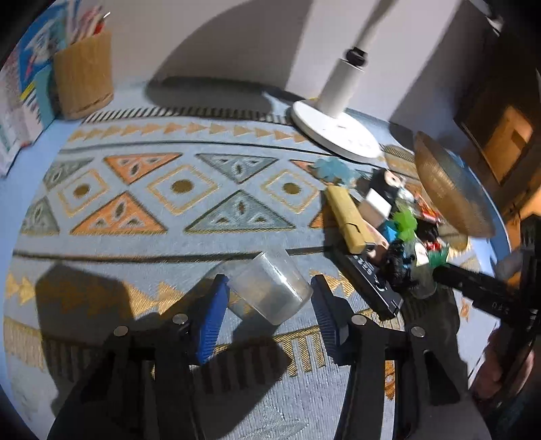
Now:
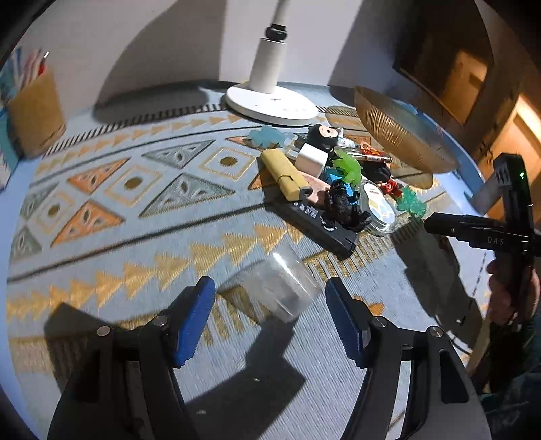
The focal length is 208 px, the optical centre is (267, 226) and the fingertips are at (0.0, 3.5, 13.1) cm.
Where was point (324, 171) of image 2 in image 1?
[383, 223]
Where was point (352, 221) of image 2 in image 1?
[402, 285]
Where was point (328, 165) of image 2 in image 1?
[388, 217]
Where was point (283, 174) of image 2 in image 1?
[350, 222]
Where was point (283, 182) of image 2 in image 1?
[350, 232]
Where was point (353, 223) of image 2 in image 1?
[402, 287]
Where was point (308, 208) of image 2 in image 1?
[365, 263]
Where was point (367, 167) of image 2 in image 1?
[420, 226]
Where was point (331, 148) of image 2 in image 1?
[393, 199]
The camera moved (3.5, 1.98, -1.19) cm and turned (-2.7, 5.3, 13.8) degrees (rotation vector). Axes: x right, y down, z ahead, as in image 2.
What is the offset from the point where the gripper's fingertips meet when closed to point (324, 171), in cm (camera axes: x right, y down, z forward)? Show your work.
Match in image 1: (383, 223)
Lens distortion: too large to triangulate
Depth by eye ≈ 22.1 cm
Right of the camera ≈ 6.3 cm
Down from the camera ≈ -6.1 cm
Offset = (right, down, depth) - fingertips = (6.3, -6.1, 22.1) - (0.0, 3.5, 13.1) = (6.3, -9.6, 9.0) cm
Between the fingers? no
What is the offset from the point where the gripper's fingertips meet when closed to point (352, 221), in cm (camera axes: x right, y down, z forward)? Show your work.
Match in image 1: (402, 285)
Lens distortion: too large to triangulate
Depth by eye ≈ 16.8 cm
Right of the camera ≈ 7.2 cm
Down from the camera ≈ -0.4 cm
Offset = (right, down, depth) - fingertips = (7.2, -0.4, 16.8) - (0.0, 3.5, 13.1) = (7.2, -3.9, 3.7) cm
Between the fingers? no
